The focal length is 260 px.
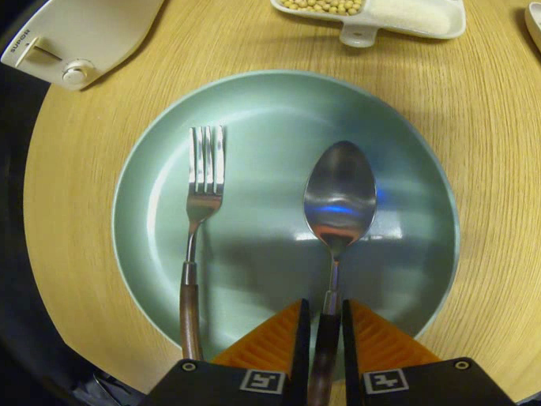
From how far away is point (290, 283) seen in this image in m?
0.15

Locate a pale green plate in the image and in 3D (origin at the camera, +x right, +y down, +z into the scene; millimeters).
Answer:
(280, 110), at (4, -62, 144)

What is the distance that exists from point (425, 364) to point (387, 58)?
0.20 metres

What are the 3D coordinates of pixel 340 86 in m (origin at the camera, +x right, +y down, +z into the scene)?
(0.033, -0.069, 0.116)

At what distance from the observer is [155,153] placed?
6.03 inches

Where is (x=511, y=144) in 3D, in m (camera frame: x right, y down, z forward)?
(0.164, -0.049, 0.117)

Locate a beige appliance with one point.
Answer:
(91,20)

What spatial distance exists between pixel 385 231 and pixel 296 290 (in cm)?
6.7

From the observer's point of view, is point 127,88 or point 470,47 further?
point 127,88

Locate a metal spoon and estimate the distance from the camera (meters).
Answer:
(340, 193), 0.132 meters

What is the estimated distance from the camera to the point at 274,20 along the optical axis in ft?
0.52

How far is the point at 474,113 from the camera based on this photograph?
0.408 feet

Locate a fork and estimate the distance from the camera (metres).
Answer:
(202, 205), 0.159 metres

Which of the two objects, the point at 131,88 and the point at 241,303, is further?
the point at 131,88

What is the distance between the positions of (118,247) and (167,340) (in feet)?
0.36

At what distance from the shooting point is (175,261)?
16.4 cm

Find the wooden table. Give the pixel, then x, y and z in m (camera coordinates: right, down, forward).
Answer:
(518, 189), at (0.168, -0.010, 0.117)

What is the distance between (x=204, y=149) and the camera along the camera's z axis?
6.18 inches

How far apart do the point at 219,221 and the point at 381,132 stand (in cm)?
11.2

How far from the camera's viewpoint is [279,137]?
0.486 ft

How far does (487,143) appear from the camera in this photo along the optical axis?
123mm
